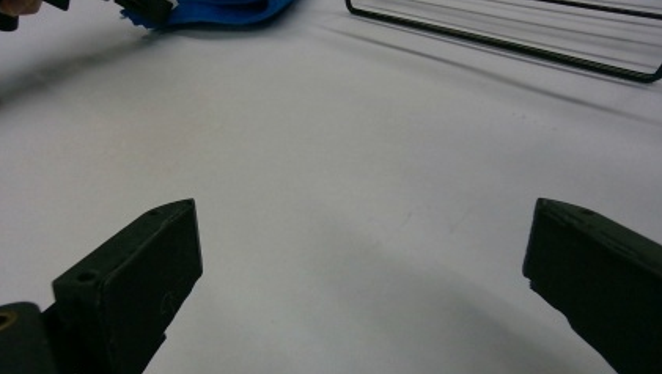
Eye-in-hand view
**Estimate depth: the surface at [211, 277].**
15.4 centimeters

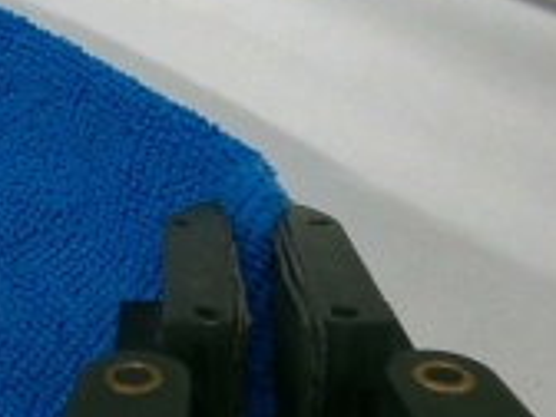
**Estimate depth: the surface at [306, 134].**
13.2 centimeters

